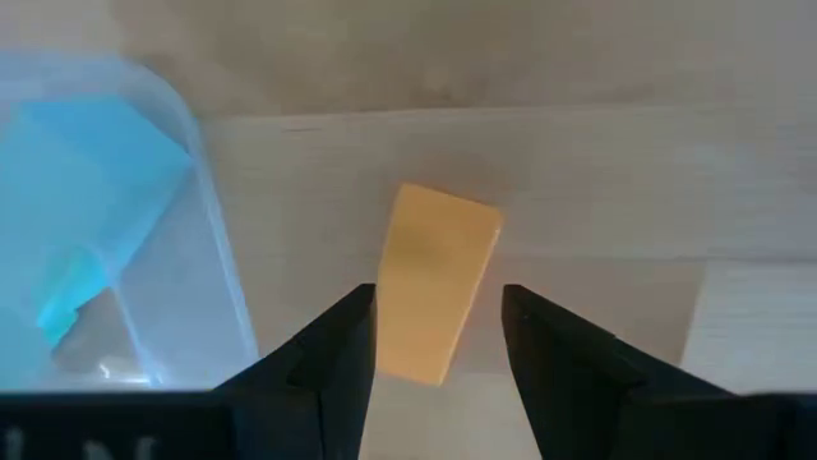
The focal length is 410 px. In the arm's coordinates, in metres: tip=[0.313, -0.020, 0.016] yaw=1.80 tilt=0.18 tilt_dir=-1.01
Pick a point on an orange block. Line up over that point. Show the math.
Orange block: pixel (438, 280)
Going straight down, the gripper lands at: (449, 277)
Offset right in the picture ≈ -0.003 m
Offset up in the picture ≈ 0.000 m
Picture right, in the arm's axes = (cos(yaw), sin(yaw)) = (cos(1.80), sin(1.80)) = (-0.227, 0.974)
Picture up, in the arm's axes = (-sin(yaw), cos(yaw)) = (-0.974, -0.227)
Move = offset right × picture right + offset up × picture up = -0.003 × (-0.227, 0.974) + 0.000 × (-0.974, -0.227) = (0.001, -0.003) m
Target = tip + move = (0.313, -0.020) + (0.001, -0.003) = (0.314, -0.023) m
Length of the move = √(0.001² + (-0.003)²) = 0.003 m
Lined up to begin with (within 0.02 m)? 0.003 < 0.02, so yes
